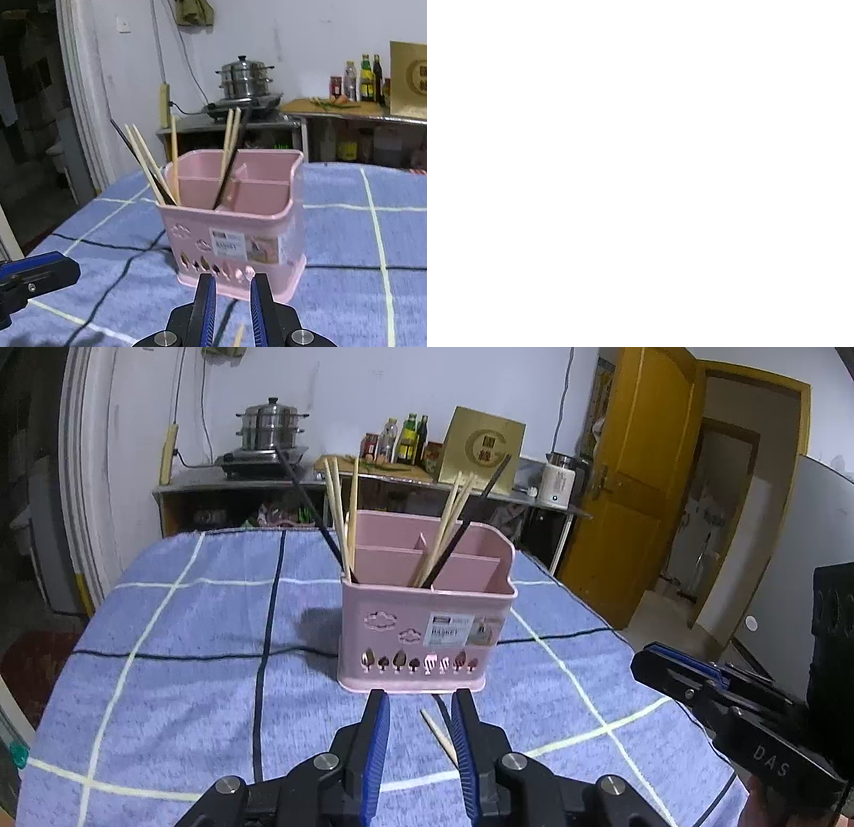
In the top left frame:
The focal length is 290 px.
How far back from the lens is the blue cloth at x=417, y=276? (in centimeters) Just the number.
25.2
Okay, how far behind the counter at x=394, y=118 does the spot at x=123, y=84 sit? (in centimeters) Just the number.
32.2
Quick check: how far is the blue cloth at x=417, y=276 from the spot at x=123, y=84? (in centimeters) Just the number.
132.7
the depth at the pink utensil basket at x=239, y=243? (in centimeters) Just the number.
26.7
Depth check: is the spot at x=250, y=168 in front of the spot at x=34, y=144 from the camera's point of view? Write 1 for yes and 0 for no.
1
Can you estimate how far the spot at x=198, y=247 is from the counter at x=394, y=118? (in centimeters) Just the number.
101.4
